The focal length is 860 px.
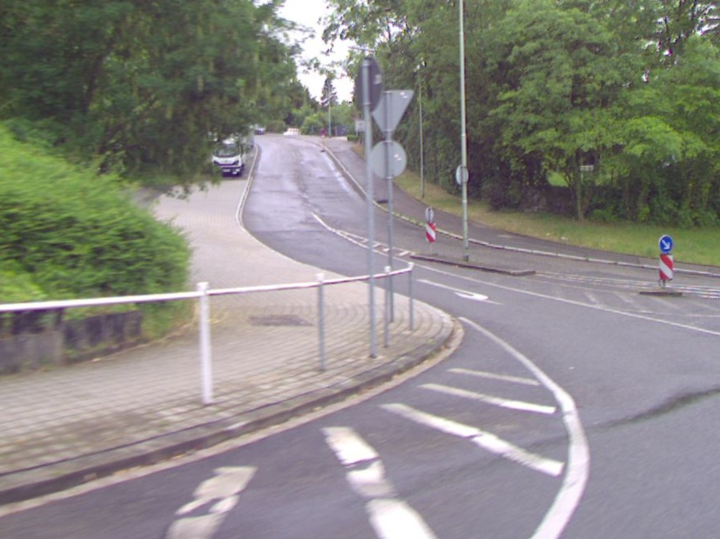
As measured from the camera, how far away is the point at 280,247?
29.6 metres

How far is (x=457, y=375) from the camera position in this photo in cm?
919

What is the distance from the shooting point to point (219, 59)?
12.5 metres

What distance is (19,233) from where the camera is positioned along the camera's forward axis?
8843mm

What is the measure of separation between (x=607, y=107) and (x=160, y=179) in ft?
86.7

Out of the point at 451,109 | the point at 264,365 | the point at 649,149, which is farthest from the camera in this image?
the point at 451,109

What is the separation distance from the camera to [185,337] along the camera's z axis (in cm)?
1100

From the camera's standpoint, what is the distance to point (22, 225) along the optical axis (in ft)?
28.4

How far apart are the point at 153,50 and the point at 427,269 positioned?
13.1m

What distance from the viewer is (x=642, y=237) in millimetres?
35078

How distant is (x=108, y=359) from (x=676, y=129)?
29.3 metres

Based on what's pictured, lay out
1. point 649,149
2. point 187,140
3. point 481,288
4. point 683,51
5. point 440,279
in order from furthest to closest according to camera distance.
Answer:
point 683,51 > point 649,149 > point 440,279 > point 481,288 > point 187,140

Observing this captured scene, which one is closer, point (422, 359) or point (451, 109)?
point (422, 359)

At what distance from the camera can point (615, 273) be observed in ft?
89.7

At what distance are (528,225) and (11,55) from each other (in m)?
27.4

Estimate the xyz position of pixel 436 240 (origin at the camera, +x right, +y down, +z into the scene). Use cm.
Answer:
(289, -112, 3415)

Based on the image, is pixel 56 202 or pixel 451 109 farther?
pixel 451 109

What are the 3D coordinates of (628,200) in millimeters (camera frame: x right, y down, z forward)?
(11327, -2873, 38458)

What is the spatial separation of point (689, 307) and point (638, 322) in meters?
3.96

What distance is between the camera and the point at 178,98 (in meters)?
12.4

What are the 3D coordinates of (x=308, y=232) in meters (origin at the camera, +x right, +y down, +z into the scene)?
(-2.09, -1.42, 34.43)

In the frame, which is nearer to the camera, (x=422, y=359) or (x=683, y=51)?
(x=422, y=359)

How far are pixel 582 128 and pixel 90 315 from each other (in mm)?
30076
